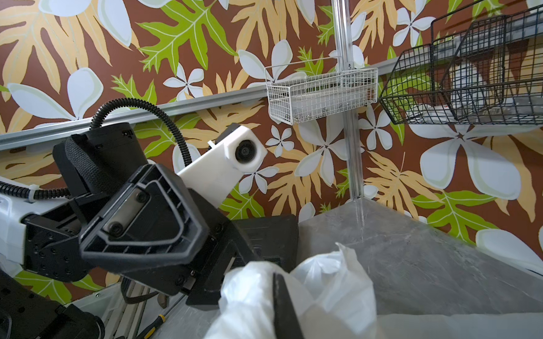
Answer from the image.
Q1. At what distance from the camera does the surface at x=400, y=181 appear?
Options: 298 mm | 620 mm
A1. 620 mm

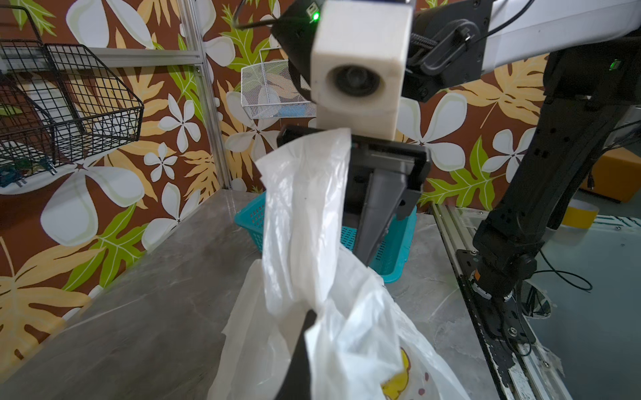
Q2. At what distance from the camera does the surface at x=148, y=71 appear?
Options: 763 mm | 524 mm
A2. 524 mm

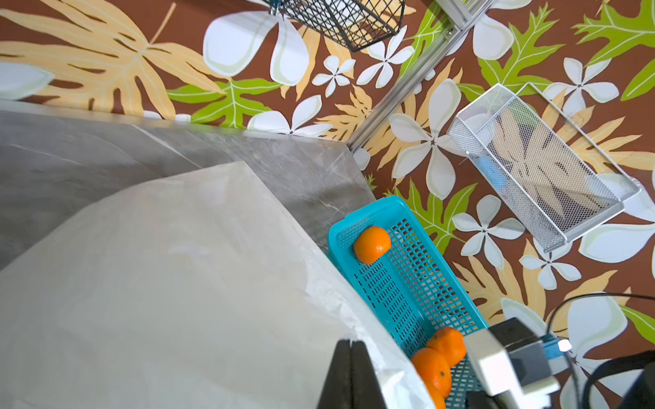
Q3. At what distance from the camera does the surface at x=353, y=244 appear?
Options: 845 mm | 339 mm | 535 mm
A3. 535 mm

